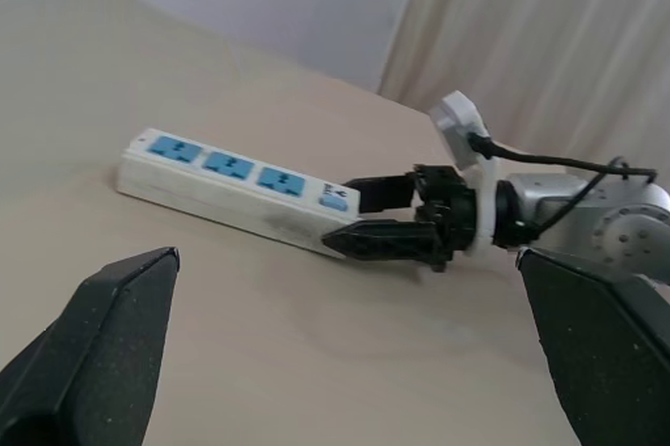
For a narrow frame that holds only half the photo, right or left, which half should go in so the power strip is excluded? right
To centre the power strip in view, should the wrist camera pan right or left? left
